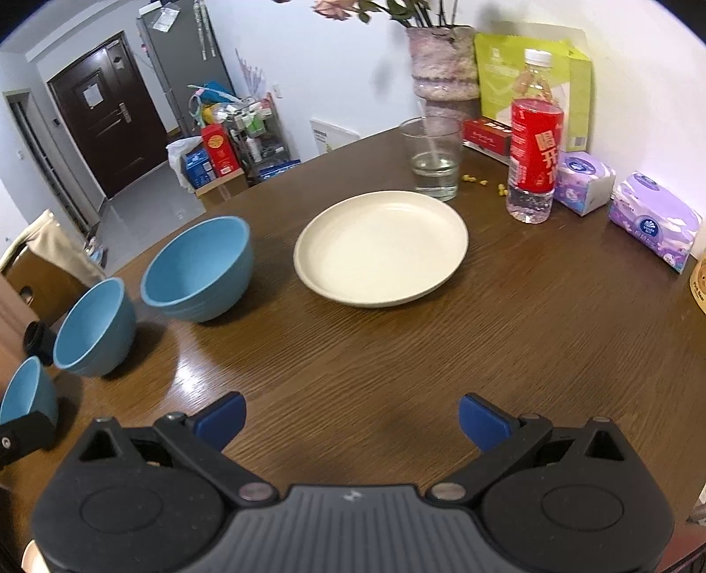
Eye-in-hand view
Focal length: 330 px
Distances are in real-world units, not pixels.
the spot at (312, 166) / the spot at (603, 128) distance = 53.6 cm
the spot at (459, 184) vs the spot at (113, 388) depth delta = 11.7 cm
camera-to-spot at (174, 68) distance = 183.9 cm
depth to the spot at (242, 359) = 33.0 cm
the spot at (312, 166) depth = 59.0 cm
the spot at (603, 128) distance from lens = 33.4 cm
